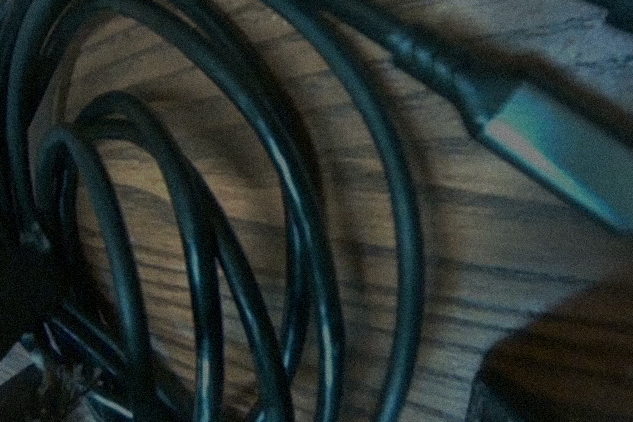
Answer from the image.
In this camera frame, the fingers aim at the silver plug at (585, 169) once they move up.
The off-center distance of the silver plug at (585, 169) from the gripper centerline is 3.9 centimetres to the right.
